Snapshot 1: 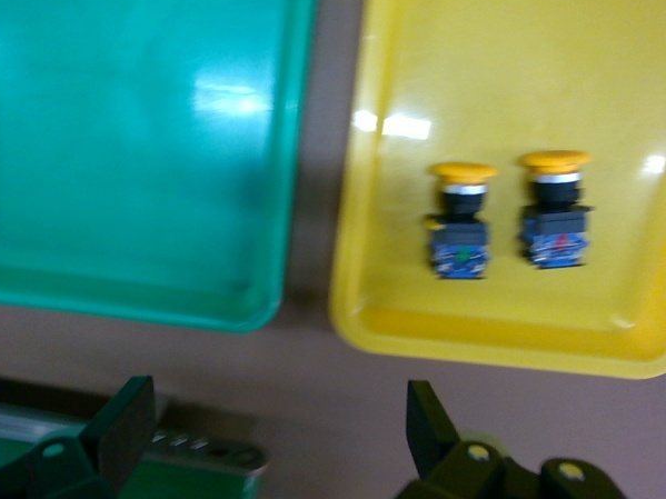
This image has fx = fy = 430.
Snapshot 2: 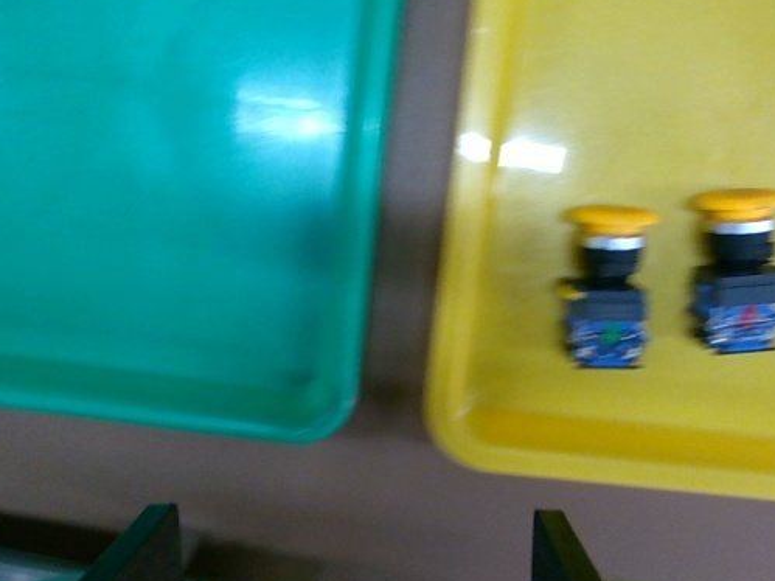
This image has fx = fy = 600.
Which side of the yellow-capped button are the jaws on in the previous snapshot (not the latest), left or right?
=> left
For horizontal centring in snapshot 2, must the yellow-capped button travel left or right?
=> left
